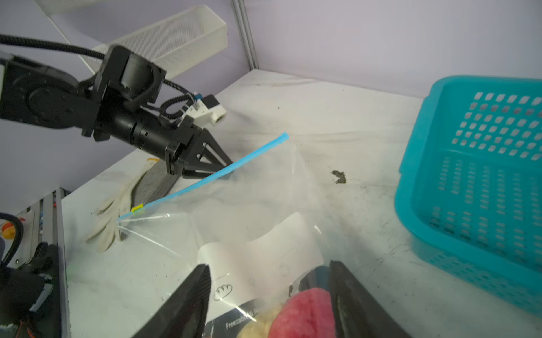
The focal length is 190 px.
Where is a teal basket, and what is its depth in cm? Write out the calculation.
Location: (469, 209)
Opposite edges: (468, 76), (468, 282)
Size in pixels = 282 - 76 = 206 px
True size ≈ 24.9 cm
Depth = focal length * true size / size in pixels = 190 * 24.9 / 206 = 23.0 cm
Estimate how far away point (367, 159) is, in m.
0.34
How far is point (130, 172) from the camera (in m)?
0.49
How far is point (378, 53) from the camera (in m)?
0.45
